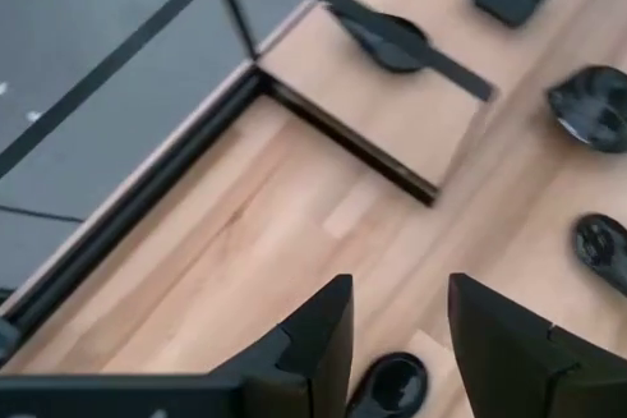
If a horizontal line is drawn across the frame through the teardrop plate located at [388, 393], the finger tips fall above it.
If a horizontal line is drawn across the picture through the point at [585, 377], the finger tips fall above it.
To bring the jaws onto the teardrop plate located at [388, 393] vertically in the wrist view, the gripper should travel 0.174 m down.
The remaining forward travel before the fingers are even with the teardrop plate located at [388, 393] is 0.157 m.
